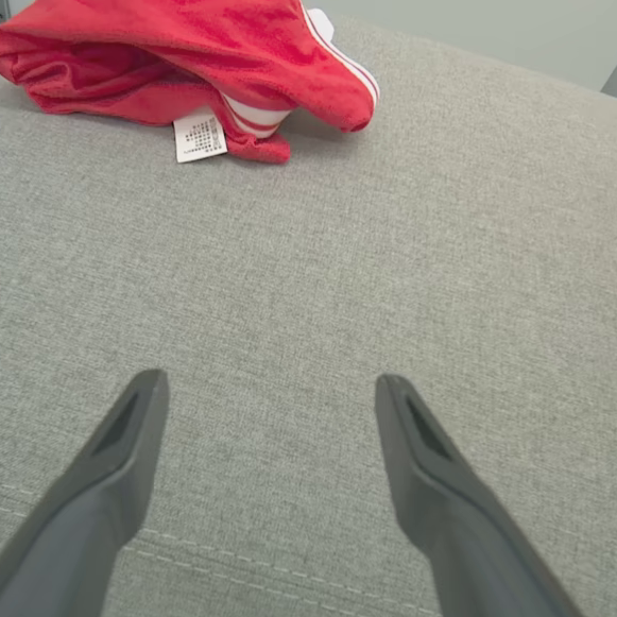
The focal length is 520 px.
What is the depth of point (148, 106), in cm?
26.6
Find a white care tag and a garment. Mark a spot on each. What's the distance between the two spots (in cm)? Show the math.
White care tag: at (201, 141), depth ≈ 26.3 cm
Garment: at (135, 58), depth ≈ 25.6 cm
Offset across the image ≈ 5.1 cm
Depth offset = 26.3 - 25.6 = 0.7 cm
Distance = sqrt(offset across the image^2 + depth offset^2) = sqrt(5.1^2 + 0.7^2) = 5.1 cm
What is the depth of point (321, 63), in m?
0.260
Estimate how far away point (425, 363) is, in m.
0.216
